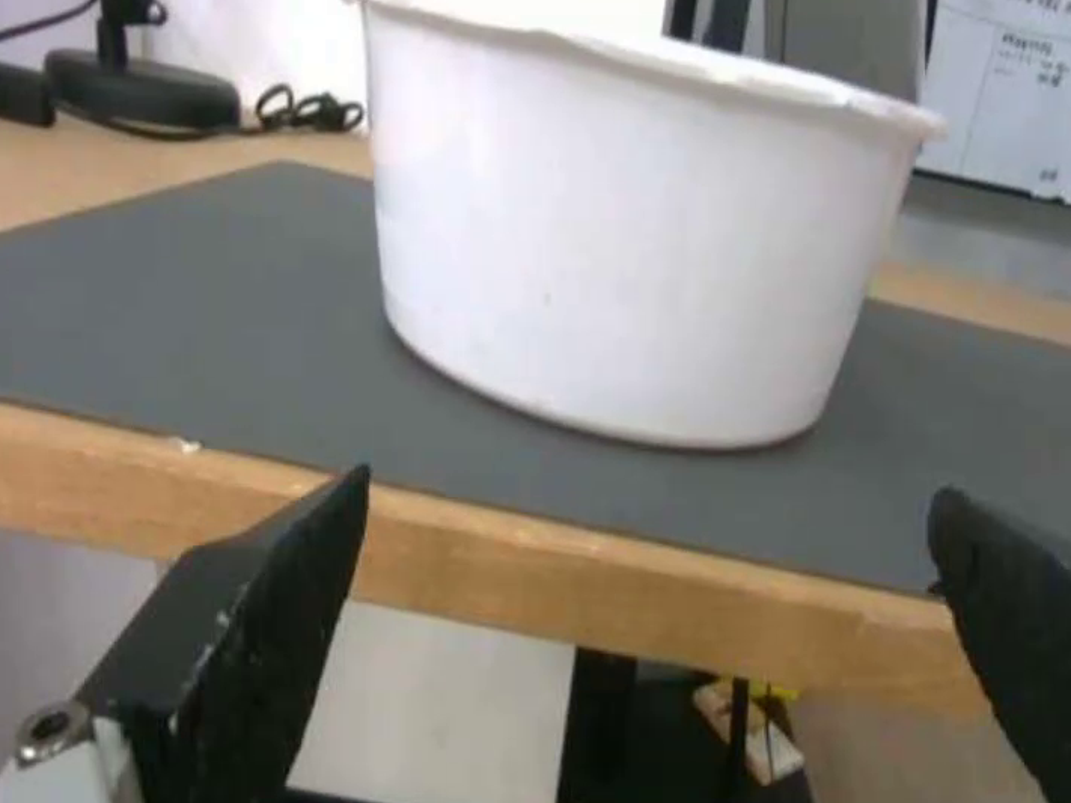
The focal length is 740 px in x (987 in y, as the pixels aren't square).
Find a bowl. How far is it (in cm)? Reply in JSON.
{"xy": [634, 238], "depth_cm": 22.2}
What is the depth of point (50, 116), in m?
0.50
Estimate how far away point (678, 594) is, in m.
0.20
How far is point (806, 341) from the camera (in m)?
0.26
